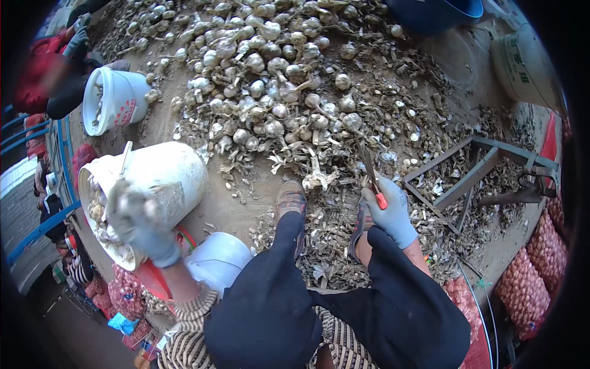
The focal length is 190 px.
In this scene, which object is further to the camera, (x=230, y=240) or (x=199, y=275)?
(x=230, y=240)

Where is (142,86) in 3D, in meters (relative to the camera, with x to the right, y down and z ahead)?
(-0.574, -0.389, 0.515)

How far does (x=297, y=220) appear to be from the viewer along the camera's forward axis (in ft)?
1.245

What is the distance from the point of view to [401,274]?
0.722 ft

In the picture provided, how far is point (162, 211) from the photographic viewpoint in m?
0.402

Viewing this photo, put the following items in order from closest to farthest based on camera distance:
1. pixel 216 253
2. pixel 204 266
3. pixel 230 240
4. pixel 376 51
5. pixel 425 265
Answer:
pixel 425 265 < pixel 376 51 < pixel 204 266 < pixel 216 253 < pixel 230 240

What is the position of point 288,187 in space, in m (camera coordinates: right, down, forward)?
(0.004, 0.009, 0.558)

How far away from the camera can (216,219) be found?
2.288ft

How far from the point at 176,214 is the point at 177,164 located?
14.9 centimetres

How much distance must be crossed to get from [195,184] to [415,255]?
63.8 centimetres

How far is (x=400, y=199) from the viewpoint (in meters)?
0.316

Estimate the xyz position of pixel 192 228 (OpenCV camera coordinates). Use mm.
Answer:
(-402, 189, 716)

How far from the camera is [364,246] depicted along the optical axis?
0.480 meters

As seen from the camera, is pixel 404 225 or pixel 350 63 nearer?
pixel 404 225

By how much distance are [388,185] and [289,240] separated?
212 mm

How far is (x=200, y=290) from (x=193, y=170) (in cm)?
38.0

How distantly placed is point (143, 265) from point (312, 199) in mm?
774

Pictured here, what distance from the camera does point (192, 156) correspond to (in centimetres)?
57.3

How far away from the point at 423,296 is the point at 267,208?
0.527 meters

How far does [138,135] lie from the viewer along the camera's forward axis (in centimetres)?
65.8

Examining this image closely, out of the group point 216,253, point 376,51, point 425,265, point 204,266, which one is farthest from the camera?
point 216,253

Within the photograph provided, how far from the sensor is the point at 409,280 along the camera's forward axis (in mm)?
195

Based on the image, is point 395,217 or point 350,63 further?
point 350,63
